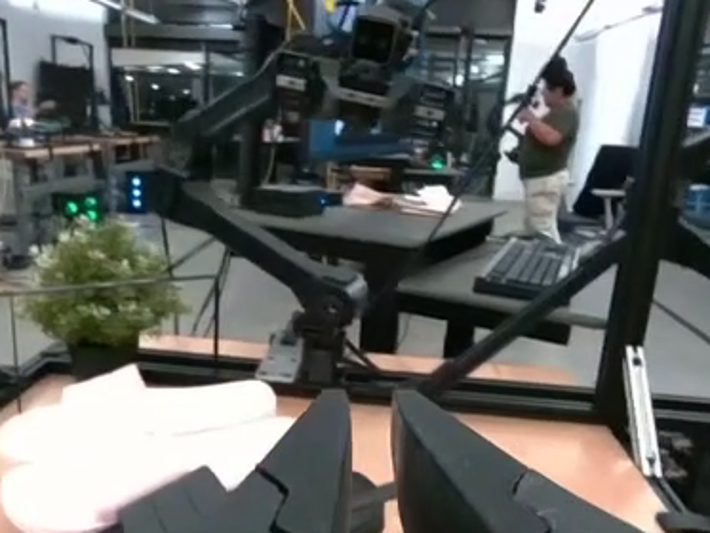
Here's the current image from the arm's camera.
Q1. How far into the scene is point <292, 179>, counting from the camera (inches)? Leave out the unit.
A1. 51.0

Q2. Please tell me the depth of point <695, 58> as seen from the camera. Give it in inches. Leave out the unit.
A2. 26.2

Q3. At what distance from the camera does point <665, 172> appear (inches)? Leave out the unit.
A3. 27.4

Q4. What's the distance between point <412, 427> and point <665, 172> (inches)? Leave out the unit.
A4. 27.6

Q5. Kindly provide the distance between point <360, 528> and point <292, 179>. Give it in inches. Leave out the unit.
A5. 37.4

